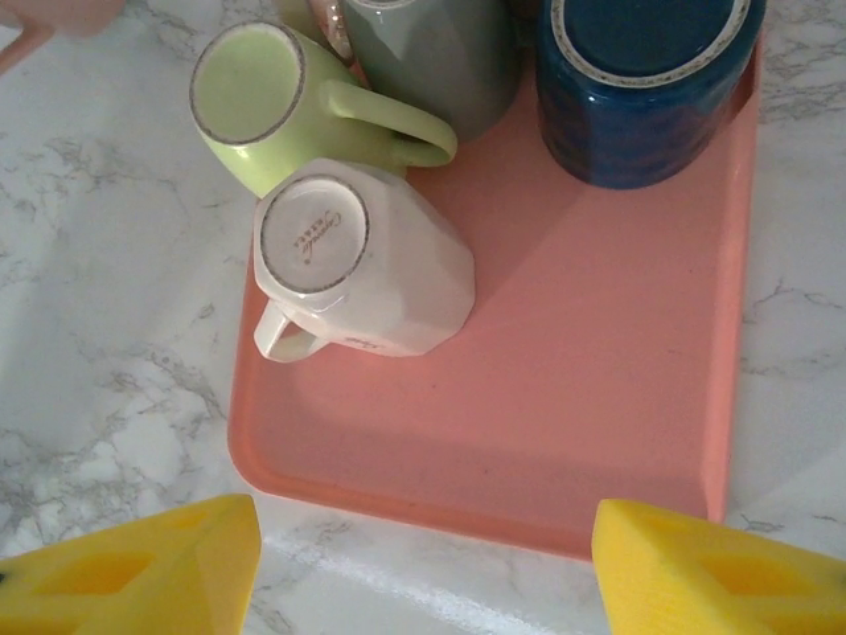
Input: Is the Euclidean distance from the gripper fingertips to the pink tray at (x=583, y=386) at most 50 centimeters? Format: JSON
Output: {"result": true}
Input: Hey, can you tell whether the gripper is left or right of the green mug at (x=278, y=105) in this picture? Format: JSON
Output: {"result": "right"}
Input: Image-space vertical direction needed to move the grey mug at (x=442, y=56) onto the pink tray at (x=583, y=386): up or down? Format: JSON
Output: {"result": "down"}
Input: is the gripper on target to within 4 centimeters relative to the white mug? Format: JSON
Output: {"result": true}
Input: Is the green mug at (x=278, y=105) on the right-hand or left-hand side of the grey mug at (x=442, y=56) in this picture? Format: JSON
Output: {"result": "left"}
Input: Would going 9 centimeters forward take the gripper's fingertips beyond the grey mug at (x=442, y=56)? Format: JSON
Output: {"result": false}
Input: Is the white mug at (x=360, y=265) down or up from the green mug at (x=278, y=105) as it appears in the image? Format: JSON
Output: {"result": "down"}
